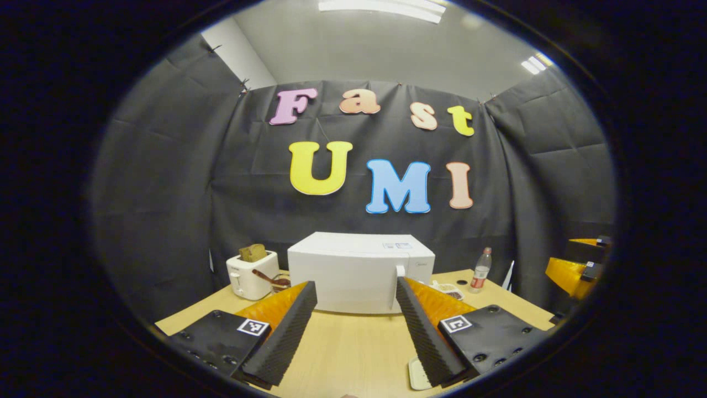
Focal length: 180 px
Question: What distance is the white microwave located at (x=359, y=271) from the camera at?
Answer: approx. 18.6 inches

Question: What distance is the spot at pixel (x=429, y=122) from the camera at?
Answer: approx. 38.0 inches

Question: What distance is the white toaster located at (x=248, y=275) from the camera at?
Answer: approx. 18.9 inches

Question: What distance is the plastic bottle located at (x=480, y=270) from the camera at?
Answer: approx. 20.7 inches

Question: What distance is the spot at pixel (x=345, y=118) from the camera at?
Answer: approx. 37.7 inches

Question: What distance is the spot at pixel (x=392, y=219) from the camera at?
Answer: approx. 36.8 inches

